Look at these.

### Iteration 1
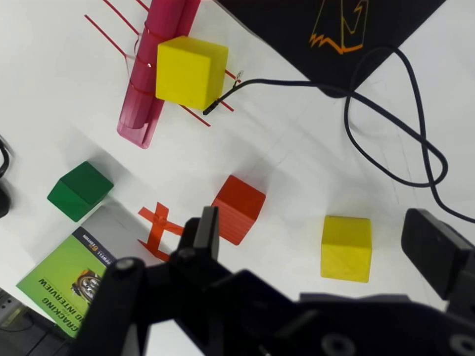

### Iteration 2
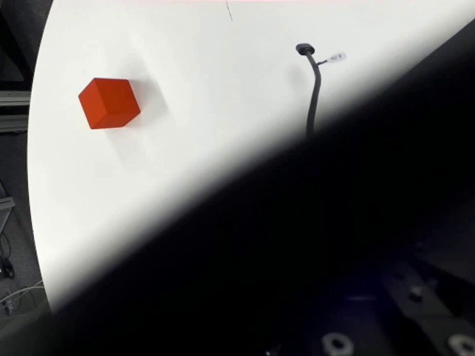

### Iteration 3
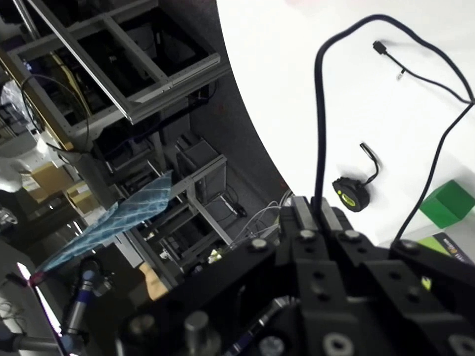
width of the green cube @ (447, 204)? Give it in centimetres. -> 7.2 cm.

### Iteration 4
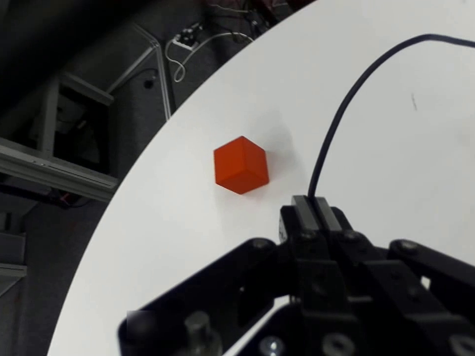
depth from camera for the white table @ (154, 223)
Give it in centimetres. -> 62.0 cm.
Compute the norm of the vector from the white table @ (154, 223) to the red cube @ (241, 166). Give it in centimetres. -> 24.9 cm.
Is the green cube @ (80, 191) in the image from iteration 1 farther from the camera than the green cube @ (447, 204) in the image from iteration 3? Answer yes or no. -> No.
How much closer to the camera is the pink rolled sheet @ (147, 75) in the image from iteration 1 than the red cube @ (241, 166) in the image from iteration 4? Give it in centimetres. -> 7.7 cm.
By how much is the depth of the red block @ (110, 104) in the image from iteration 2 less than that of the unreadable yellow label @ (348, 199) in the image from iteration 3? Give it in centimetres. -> 35.5 cm.
